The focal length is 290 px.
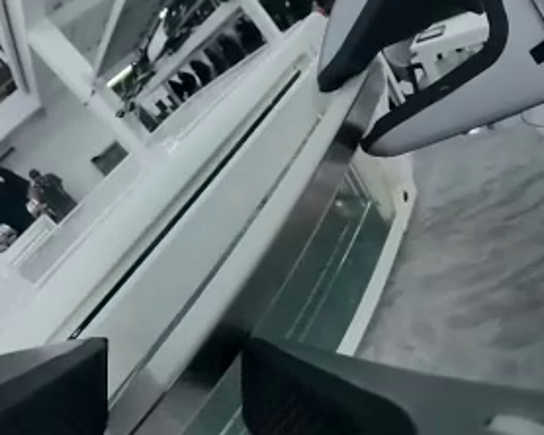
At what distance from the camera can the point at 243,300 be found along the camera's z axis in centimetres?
10.4

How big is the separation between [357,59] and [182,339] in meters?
0.148

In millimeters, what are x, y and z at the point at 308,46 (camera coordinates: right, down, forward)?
(38, -149, 244)

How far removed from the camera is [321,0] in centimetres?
132.2

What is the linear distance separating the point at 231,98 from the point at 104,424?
0.614 feet

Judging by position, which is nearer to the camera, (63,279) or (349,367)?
(349,367)

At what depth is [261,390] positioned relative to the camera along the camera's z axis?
0.084 metres

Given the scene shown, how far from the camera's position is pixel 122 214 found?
137 mm

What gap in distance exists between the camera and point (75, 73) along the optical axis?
1.982m

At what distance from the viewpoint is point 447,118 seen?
122 millimetres

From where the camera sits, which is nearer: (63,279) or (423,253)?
(63,279)

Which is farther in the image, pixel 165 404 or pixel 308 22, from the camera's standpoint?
pixel 308 22

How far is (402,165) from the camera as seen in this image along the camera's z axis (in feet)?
1.128

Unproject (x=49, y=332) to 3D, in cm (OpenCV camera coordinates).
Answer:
(-9.9, 5.7, 10.9)

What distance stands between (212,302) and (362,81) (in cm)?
13.5

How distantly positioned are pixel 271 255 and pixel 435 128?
91 millimetres

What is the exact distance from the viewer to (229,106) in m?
0.186

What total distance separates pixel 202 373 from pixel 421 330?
0.258m

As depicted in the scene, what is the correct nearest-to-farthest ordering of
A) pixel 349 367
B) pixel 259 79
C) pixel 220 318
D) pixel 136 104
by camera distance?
1. pixel 349 367
2. pixel 220 318
3. pixel 259 79
4. pixel 136 104

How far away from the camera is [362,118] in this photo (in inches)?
5.97

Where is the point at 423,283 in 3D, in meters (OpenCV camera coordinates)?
(0.162, 0.069, 0.317)

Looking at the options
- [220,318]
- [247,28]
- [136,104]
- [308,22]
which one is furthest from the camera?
[136,104]

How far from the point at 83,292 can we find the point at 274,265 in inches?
3.62
